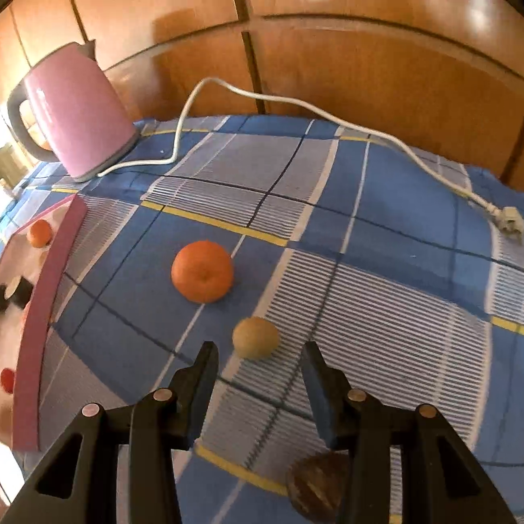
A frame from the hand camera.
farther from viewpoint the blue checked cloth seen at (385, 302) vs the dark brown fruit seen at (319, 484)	the blue checked cloth
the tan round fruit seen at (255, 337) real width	2.8cm
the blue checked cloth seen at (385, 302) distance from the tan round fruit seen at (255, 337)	9.1cm
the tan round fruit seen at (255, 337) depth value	13.5cm
